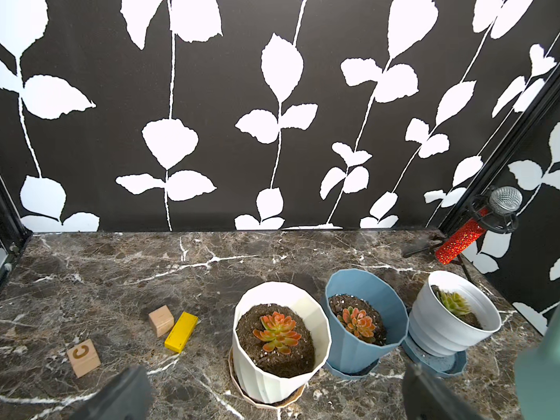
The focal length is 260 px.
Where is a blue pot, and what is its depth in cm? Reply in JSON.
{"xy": [354, 354], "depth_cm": 39.4}
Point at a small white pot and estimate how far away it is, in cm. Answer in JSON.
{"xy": [437, 331], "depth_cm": 47.6}
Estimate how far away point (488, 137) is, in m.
0.740
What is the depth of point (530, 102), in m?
0.697
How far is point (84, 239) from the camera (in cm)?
54.5
